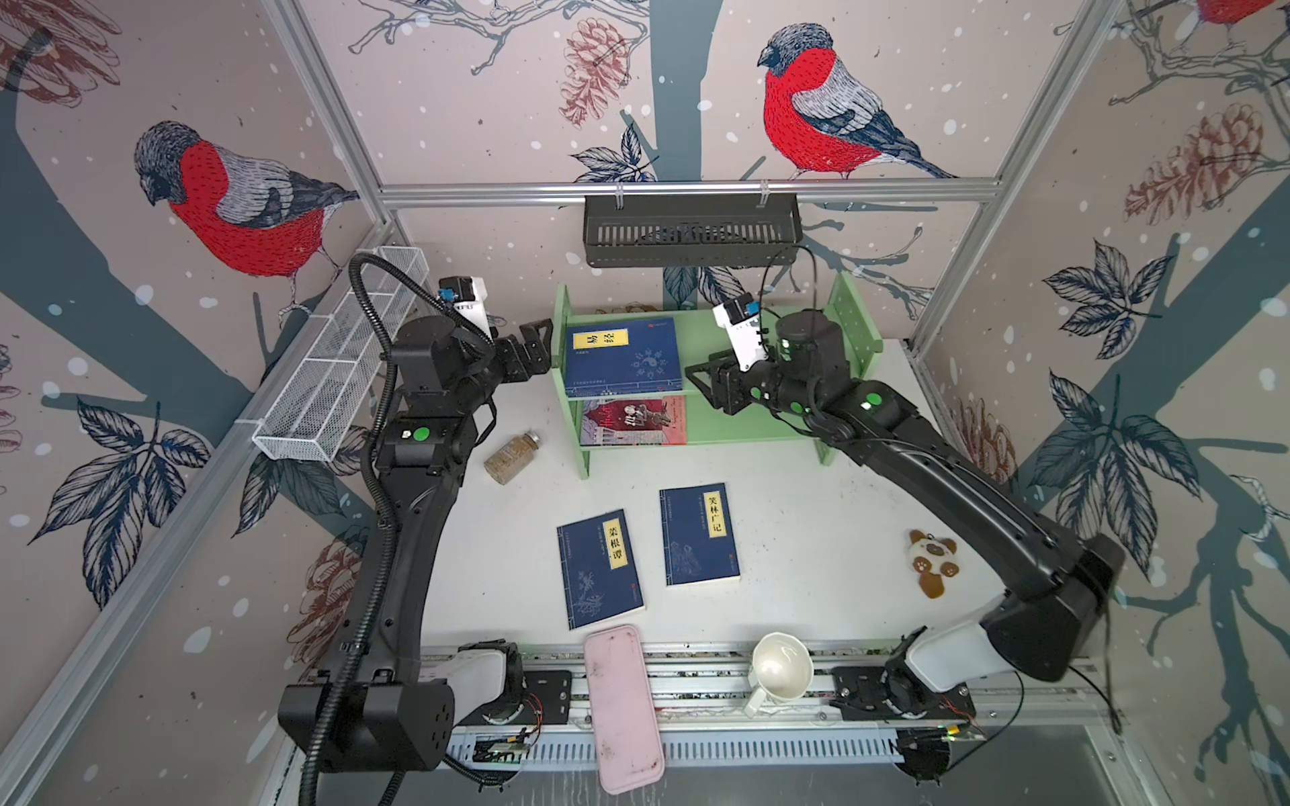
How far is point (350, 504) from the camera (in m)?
0.880
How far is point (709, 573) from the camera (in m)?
0.845
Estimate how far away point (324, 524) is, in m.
0.811
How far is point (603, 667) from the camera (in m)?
0.747
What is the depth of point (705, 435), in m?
0.908
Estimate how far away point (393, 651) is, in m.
0.389
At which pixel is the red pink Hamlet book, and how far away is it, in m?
(617, 421), 0.925 m
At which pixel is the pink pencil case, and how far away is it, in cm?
(621, 688), 73.1 cm
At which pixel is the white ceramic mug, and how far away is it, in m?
(782, 667), 0.758 m
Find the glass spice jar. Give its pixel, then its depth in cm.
(502, 465), 95.9 cm
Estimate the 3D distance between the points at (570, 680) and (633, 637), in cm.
11.4
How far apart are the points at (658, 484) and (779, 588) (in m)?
0.293
